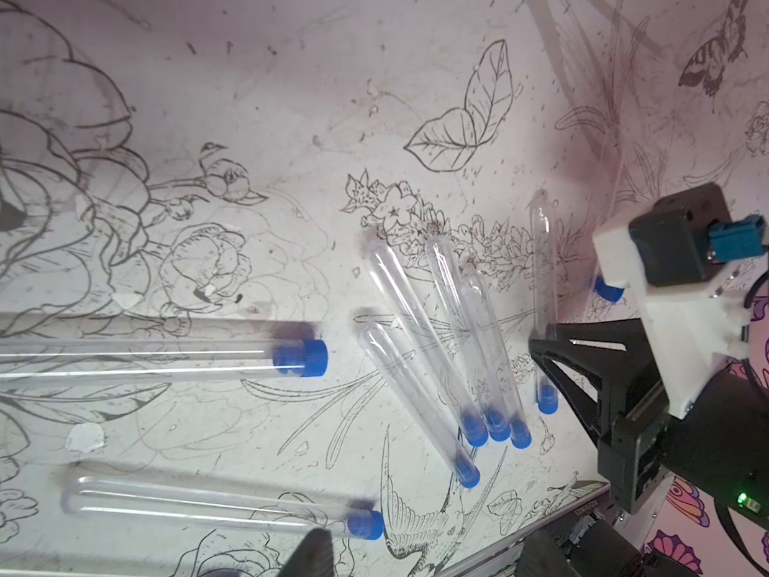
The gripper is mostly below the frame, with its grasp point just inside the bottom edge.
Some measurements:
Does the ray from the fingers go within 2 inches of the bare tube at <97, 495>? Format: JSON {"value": false}
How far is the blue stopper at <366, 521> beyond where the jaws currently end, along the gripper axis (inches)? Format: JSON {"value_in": 4.2}
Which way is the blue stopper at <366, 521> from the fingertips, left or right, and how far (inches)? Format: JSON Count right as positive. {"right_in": -1.5}
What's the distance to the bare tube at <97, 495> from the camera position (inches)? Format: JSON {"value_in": 6.4}
